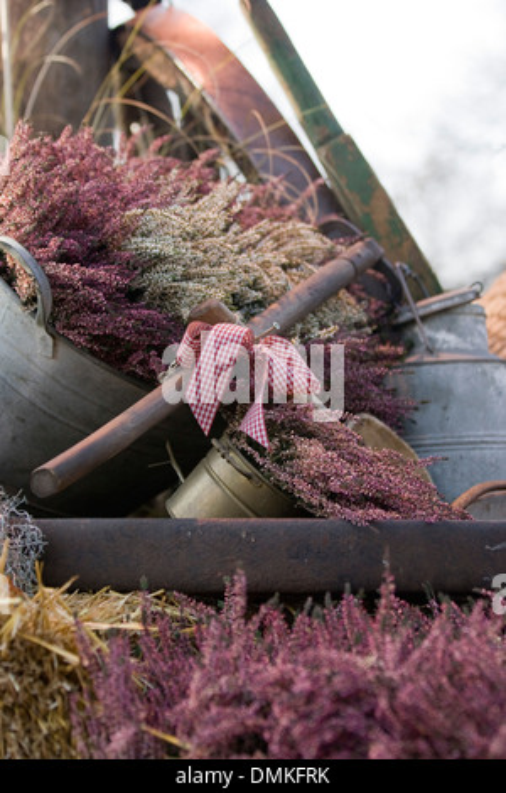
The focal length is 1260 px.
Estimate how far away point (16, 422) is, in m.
1.474
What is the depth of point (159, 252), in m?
1.539
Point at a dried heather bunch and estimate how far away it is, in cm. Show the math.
Position in the image: (341, 471)
Edges: (231, 426), (461, 518)
Apparent span = sqrt((461 - 231)^2 + (518 - 426)^2) = 248 px
Actual span ≈ 26.6 cm
Depth = focal length * actual span / apparent span = 1260 * 26.6 / 248 = 135.1 cm
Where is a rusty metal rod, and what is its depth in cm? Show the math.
Position in the image: (162, 407)
Edges: (34, 491), (378, 245)
Apparent span = sqrt((378 - 34)^2 + (491 - 245)^2) = 423 px
Actual span ≈ 45.4 cm
Depth = focal length * actual span / apparent span = 1260 * 45.4 / 423 = 135.2 cm
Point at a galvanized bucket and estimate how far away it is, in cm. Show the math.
Position in the image: (228, 490)
Edges: (181, 485), (304, 513)
Apparent span = sqrt((304 - 181)^2 + (513 - 485)^2) = 126 px
Actual span ≈ 14.0 cm
Depth = focal length * actual span / apparent span = 1260 * 14.0 / 126 = 140.0 cm
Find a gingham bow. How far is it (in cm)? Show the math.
Position in the image: (223, 365)
Edges: (176, 358), (319, 387)
Apparent span = sqrt((319 - 176)^2 + (387 - 358)^2) = 146 px
Actual span ≈ 15.9 cm
Depth = focal length * actual span / apparent span = 1260 * 15.9 / 146 = 137.2 cm
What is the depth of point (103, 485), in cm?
154.1
